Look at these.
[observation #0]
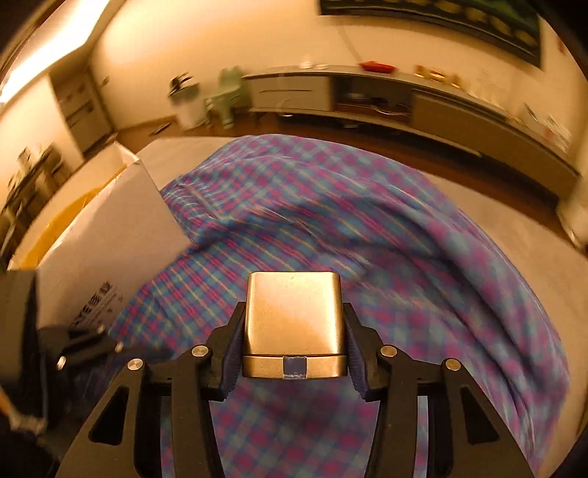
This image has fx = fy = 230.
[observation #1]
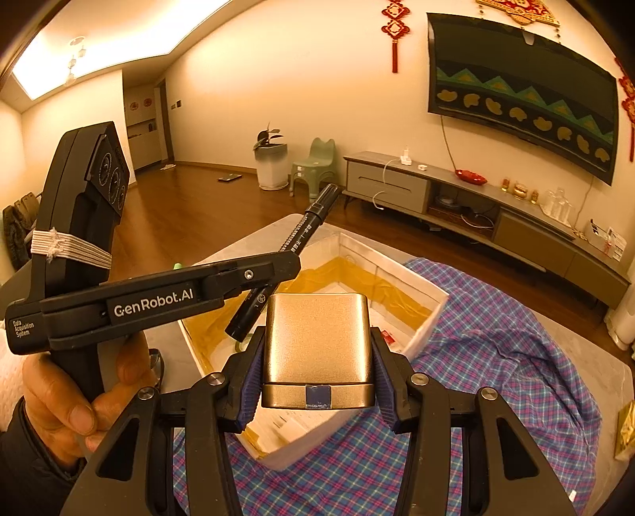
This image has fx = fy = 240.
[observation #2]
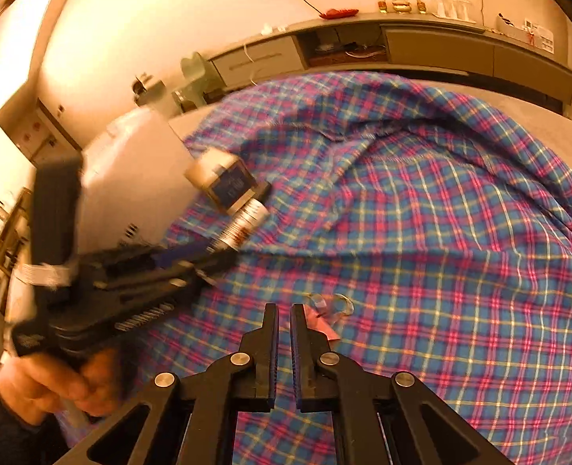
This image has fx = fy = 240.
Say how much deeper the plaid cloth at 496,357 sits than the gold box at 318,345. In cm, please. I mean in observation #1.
23.3 cm, approximately.
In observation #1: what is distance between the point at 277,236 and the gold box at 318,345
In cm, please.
Roughly 60.0 cm.
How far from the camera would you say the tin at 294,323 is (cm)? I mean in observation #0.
9.6 cm, roughly.
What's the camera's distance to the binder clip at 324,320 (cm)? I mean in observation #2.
Roughly 14.8 cm from the viewpoint.
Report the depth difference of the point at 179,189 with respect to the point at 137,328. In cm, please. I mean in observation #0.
Something like 13.8 cm.
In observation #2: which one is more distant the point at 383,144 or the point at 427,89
I think the point at 383,144.
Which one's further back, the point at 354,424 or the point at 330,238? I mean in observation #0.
The point at 330,238 is more distant.
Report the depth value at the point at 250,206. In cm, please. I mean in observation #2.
Close to 21.5 cm.
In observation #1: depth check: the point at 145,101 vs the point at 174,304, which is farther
The point at 145,101 is the more distant one.
